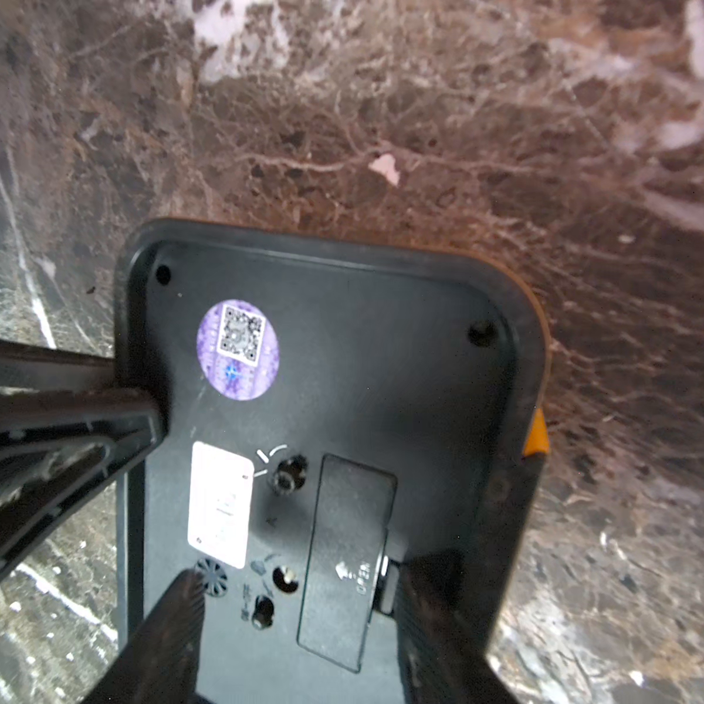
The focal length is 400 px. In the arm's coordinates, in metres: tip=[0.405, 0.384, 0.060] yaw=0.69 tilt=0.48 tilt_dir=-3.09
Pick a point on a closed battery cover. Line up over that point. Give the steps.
Closed battery cover: at (347, 550)
Where the gripper would land: (308, 567)
Error right in the picture ≈ 0.010 m
Error up in the picture ≈ 0.007 m
Picture right, in the arm's axes = (cos(yaw), sin(yaw)) = (cos(0.69), sin(0.69)) = (0.771, 0.637)
Picture up, in the arm's axes = (-sin(yaw), cos(yaw)) = (-0.637, 0.771)
Move = error right * picture right + error up * picture up = 0.010 * (0.771, 0.637) + 0.007 * (-0.637, 0.771) = (0.003, 0.012) m
Goal = tip + move = (0.405, 0.384) + (0.003, 0.012) = (0.408, 0.396) m
Length of the move = sqrt(0.003^2 + 0.012^2) = 0.012 m
Lined up already (within 0.02 m)? 0.012 < 0.02, so yes
